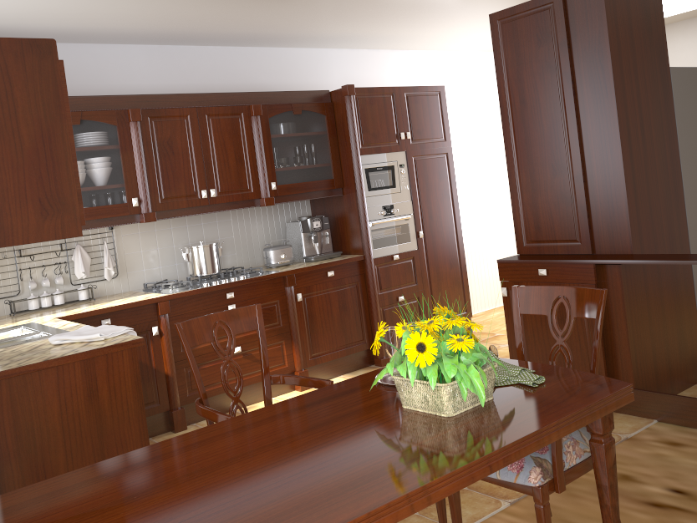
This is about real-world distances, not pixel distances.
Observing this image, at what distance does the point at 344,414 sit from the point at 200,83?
385 cm

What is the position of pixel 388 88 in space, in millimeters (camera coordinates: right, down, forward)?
(300, -1304, 5504)

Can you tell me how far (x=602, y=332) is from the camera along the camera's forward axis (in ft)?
12.5

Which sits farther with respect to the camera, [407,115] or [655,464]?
[407,115]

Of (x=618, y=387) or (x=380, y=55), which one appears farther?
(x=380, y=55)

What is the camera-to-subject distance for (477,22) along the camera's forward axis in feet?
18.3

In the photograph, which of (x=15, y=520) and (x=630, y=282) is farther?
(x=630, y=282)

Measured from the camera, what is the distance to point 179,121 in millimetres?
4606

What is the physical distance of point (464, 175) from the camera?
22.4 feet

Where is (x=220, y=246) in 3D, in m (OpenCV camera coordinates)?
(-0.92, -0.11, 5.31)

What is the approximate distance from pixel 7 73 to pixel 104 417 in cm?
137

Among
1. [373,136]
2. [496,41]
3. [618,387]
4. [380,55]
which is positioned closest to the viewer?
[618,387]

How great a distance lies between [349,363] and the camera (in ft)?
17.5

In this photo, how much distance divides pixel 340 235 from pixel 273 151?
0.87 meters

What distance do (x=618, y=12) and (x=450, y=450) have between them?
9.65 feet

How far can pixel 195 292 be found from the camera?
452 centimetres

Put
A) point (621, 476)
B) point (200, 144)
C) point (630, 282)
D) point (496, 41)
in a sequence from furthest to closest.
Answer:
point (200, 144), point (496, 41), point (630, 282), point (621, 476)

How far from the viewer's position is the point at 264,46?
5480 mm

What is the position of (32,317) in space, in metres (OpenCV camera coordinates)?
(-1.75, 0.31, 4.15)

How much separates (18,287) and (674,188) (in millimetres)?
3819

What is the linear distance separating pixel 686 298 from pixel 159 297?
117 inches

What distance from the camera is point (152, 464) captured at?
1711 mm

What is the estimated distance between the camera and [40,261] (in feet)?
15.0
